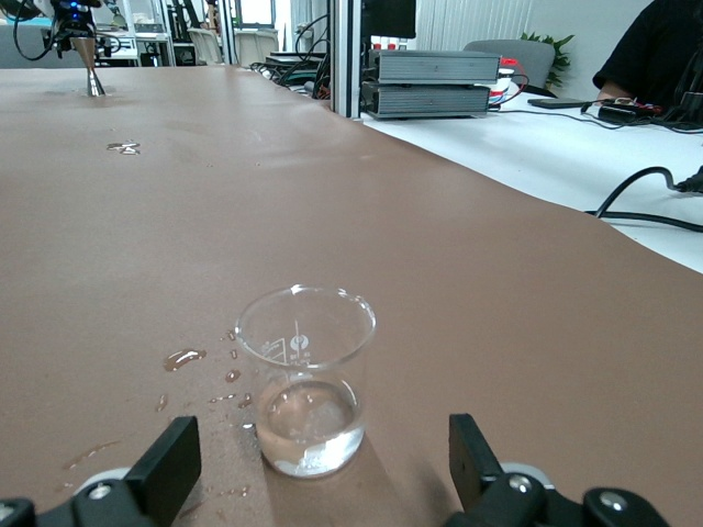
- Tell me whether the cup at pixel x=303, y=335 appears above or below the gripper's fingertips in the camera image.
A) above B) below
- A)
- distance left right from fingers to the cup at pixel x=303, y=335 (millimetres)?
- Left: 16 millimetres.
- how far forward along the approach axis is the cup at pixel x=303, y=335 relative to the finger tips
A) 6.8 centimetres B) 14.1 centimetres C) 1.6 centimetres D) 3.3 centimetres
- A)
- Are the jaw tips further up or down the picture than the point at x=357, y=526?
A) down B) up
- B)
